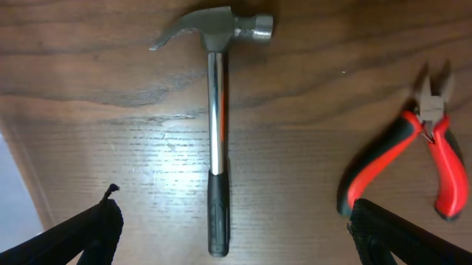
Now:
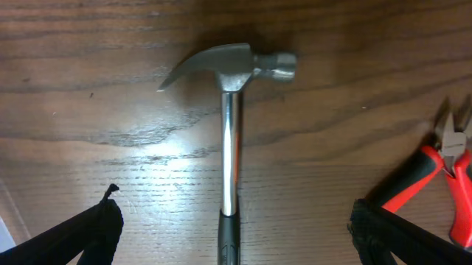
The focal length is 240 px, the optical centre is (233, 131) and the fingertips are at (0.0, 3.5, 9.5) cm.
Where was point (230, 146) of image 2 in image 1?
[216, 107]
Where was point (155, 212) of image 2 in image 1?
[151, 171]
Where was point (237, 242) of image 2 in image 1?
[225, 203]
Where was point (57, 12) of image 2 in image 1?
out of view
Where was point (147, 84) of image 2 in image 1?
[143, 47]
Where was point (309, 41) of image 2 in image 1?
[289, 6]
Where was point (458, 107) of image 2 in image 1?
[437, 72]
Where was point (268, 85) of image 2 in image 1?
[252, 48]
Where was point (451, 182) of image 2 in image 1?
[431, 148]
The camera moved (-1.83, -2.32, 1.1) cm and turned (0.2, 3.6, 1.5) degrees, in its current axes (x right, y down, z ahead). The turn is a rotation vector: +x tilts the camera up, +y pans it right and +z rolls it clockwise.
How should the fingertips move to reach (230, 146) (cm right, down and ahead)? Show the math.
In image 1: (216, 107)
Lens distortion: small
Corrected for the turn = (216, 107) rotated by (-0.2, -3.6, -1.5) degrees = (200, 108)
Shift in y = 108 − 146 = -38 px
Pixels from centre = 108 − 131 = -23 px
Depth = (focal length × move down − pixels from centre × move ahead) ÷ shift = (240 × (-2.32) − (-23) × 1.1) ÷ (-38) = (-556.8 − (-25.3)) ÷ (-38) = -531.5 ÷ (-38) = 14.0 cm
Right of the camera = (x − centre x) × depth ÷ focal length = (230 − 233) × 14.0 ÷ 240 = -0.2 cm
Down from the camera = (y − centre y) × depth ÷ focal length = (146 − 131) × 14.0 ÷ 240 = 0.9 cm
Offset = (right, down, depth) − fingertips = (-0.2, 0.9, 14.0) − (0.0, 3.5, 9.5) = (-0.2, -2.6, 4.5) cm
Would closing now pinch that exact spot? no
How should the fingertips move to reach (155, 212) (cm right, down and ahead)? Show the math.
In image 1: (151, 171)
Lens distortion: small
Corrected for the turn = (151, 171) rotated by (-0.2, -3.6, -1.5) degrees = (135, 175)
Shift in y = 175 − 212 = -37 px
Pixels from centre = 175 − 131 = 44 px
Depth = (focal length × move down − pixels from centre × move ahead) ÷ shift = (240 × (-2.32) − 44 × 1.1) ÷ (-37) = (-556.8 − 48.4) ÷ (-37) = -605.2 ÷ (-37) = 16.4 cm
Right of the camera = (x − centre x) × depth ÷ focal length = (155 − 233) × 16.4 ÷ 240 = -5.3 cm
Down from the camera = (y − centre y) × depth ÷ focal length = (212 − 131) × 16.4 ÷ 240 = 5.5 cm
Offset = (right, down, depth) − fingertips = (-5.3, 5.5, 16.4) − (0.0, 3.5, 9.5) = (-5.3, 2.0, 6.9) cm
Would closing now pinch that exact spot? no
